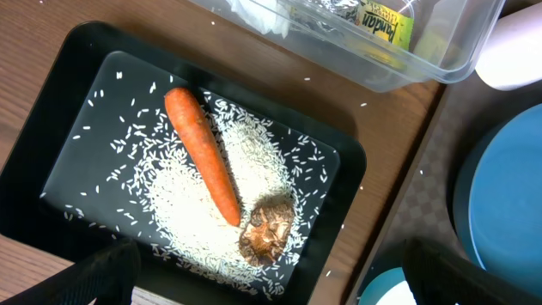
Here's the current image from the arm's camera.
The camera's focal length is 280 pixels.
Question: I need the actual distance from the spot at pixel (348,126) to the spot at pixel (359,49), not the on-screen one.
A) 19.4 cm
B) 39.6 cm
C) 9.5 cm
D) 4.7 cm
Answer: C) 9.5 cm

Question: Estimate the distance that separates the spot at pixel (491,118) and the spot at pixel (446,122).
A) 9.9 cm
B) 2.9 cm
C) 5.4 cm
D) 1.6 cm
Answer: C) 5.4 cm

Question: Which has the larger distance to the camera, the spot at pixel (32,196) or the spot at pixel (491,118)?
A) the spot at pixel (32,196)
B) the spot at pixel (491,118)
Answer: B) the spot at pixel (491,118)

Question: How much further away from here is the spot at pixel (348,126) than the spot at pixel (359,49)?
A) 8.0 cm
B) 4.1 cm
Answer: A) 8.0 cm

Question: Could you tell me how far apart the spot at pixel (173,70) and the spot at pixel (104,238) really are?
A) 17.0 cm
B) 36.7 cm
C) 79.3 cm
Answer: A) 17.0 cm

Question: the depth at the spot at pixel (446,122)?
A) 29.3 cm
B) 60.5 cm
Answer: A) 29.3 cm

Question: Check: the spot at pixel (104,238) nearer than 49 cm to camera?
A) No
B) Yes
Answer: B) Yes

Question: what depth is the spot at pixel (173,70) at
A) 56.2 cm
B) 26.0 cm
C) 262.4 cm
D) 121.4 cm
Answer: B) 26.0 cm

